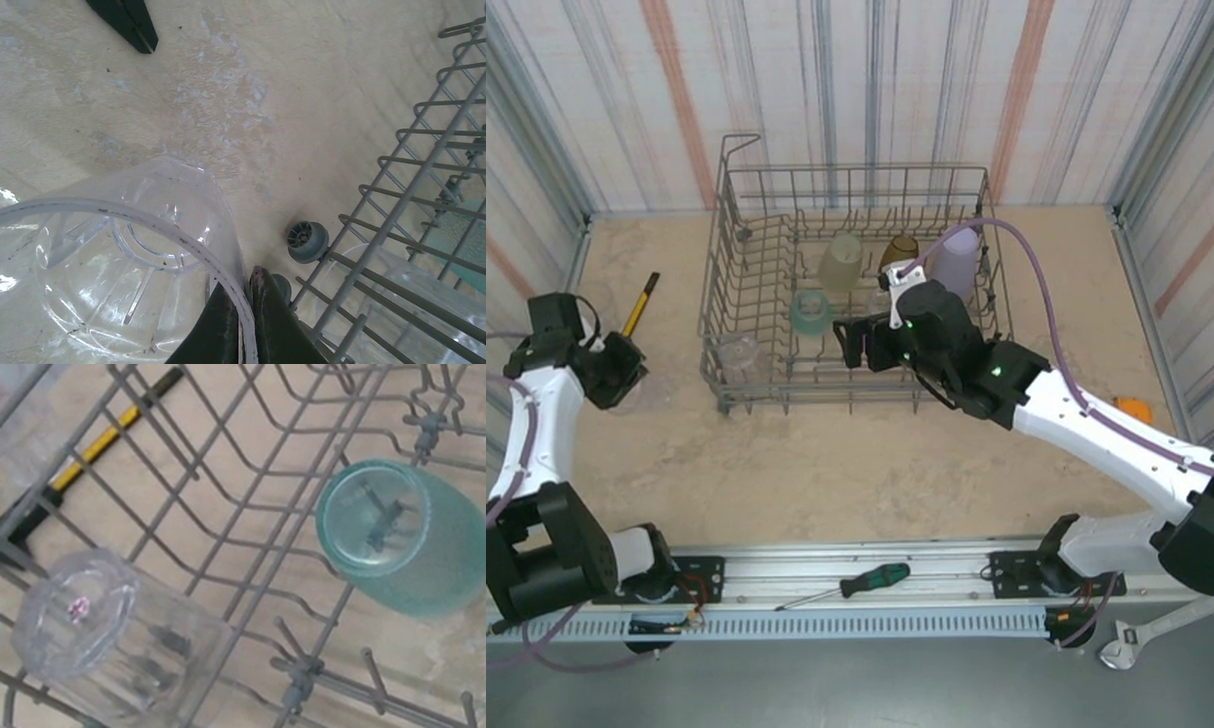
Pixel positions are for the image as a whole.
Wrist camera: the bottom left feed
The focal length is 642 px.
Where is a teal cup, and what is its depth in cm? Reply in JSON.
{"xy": [408, 542], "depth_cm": 27.9}
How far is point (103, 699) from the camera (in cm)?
29.6
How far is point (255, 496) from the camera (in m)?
0.491
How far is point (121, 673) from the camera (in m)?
0.294
